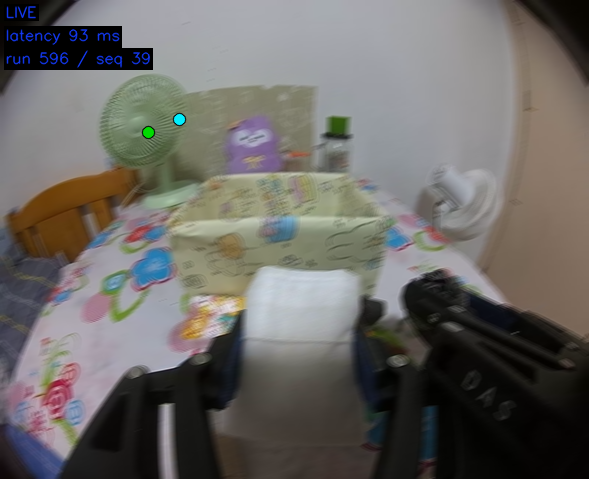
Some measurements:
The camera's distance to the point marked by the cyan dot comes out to 35.0 centimeters.
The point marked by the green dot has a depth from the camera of 32.6 centimeters.
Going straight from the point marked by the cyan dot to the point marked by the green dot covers 7.2 centimeters.
